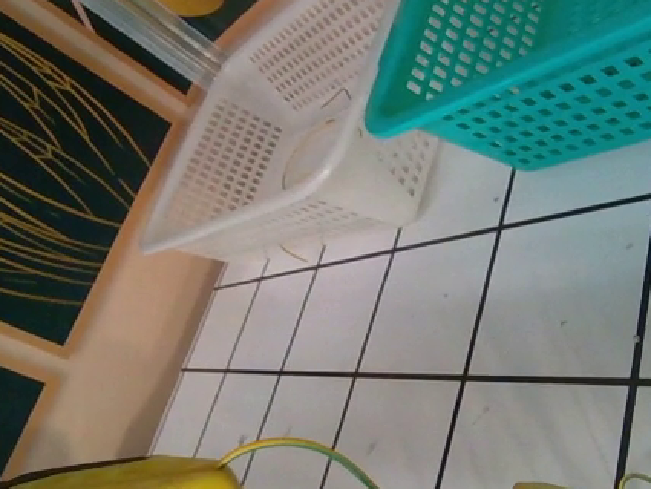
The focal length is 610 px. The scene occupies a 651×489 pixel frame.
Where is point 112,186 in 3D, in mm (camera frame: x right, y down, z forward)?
(-254, -68, 735)

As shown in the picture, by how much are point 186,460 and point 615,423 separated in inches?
7.85

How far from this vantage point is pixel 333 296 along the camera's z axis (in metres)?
0.495

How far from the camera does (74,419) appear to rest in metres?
0.663

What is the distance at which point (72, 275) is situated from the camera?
0.691m

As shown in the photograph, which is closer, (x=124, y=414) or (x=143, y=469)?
(x=143, y=469)

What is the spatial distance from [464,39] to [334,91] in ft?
0.917

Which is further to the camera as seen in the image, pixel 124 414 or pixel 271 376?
pixel 124 414

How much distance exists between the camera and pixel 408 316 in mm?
409

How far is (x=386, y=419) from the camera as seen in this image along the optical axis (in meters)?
0.375

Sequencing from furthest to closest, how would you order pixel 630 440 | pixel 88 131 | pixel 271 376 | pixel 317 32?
pixel 88 131 → pixel 317 32 → pixel 271 376 → pixel 630 440

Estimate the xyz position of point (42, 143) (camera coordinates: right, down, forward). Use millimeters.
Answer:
(-318, -112, 696)

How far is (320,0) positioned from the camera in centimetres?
58.5

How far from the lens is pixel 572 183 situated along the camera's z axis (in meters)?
0.352

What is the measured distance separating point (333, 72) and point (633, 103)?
0.403 m

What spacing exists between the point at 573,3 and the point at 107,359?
58.4 cm

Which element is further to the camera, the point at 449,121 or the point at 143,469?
the point at 449,121

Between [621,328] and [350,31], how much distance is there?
0.414 m

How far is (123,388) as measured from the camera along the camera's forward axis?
2.293 ft

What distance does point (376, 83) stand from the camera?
37.2cm

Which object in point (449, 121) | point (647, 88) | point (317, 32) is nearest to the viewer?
point (647, 88)

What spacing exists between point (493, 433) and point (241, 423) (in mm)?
264

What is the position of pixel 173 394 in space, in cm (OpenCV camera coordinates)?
(-16.5, 16.3, 65.0)
